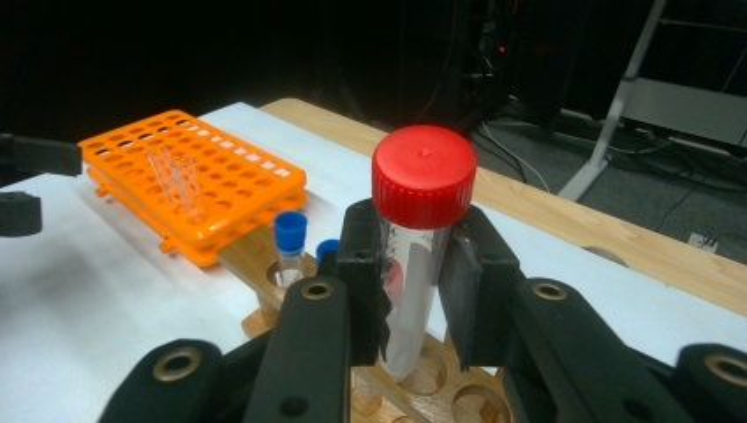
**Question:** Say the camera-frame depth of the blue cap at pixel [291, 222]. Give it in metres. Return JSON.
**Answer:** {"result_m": 0.19}

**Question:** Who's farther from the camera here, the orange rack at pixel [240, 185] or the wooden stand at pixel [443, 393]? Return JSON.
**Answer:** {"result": "orange rack"}

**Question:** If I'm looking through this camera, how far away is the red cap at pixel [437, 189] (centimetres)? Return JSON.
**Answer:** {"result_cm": 7}

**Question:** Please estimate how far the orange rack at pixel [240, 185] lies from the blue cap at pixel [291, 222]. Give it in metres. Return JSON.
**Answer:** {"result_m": 0.18}

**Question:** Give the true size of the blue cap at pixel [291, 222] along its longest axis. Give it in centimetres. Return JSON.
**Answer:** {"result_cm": 2}

